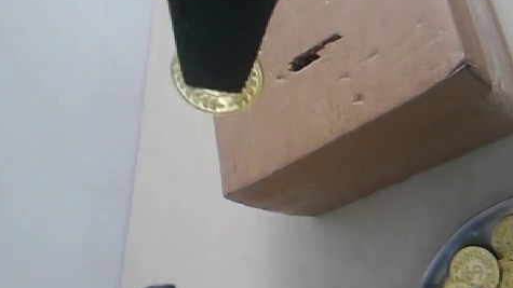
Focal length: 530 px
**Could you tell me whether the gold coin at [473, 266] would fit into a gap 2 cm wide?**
No.

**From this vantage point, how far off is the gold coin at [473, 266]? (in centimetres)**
34.8 cm.

